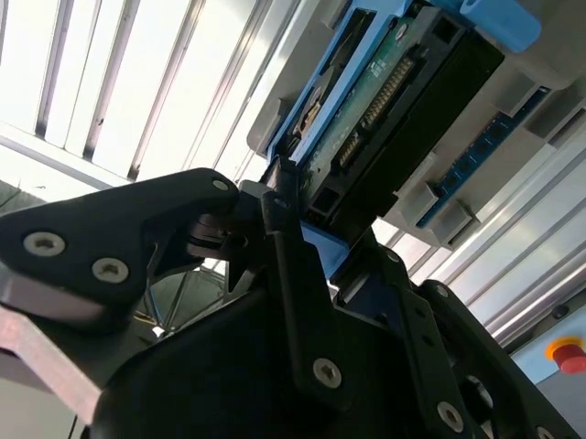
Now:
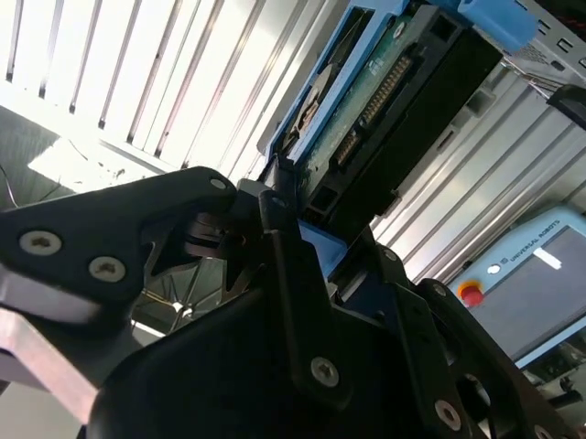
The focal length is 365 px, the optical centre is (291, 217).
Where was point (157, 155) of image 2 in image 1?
[88, 157]
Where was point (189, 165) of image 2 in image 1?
[140, 171]
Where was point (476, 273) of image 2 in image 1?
[576, 325]
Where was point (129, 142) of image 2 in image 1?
[41, 136]
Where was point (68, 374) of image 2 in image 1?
on the gripper
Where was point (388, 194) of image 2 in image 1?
moved
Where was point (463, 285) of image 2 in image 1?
[558, 343]
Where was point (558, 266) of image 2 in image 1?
out of view
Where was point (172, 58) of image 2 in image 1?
out of view
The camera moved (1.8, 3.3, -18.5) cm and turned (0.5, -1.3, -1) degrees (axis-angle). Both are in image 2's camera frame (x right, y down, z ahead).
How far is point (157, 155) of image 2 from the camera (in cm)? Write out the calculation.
Match in image 1: (88, 157)
Lens distortion: small
With the camera's turn undone = (88, 157) rotated by (-0.5, 1.3, 1) degrees = (100, 158)
Disparity in x = 100 - 157 = -57 px
Pixels from centre = 100 - 291 = -191 px
Depth = (focal length · move right - pixels from centre · move ahead) / disparity = (365 · 1.8 - (-191) · (-18.5)) / (-57) = (657 - 3533.5) / (-57) = -2876.5 / (-57) = 50.5 cm
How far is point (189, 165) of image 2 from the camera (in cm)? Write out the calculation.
Match in image 1: (140, 171)
Lens distortion: small
With the camera's turn undone = (140, 171) rotated by (-0.5, 1.3, 1) degrees = (151, 172)
Disparity in x = 151 - 189 = -38 px
Pixels from centre = 151 - 291 = -140 px
Depth = (focal length · move right - pixels from centre · move ahead) / disparity = (365 · 1.8 - (-140) · (-18.5)) / (-38) = (657 - 2590) / (-38) = -1933 / (-38) = 50.9 cm
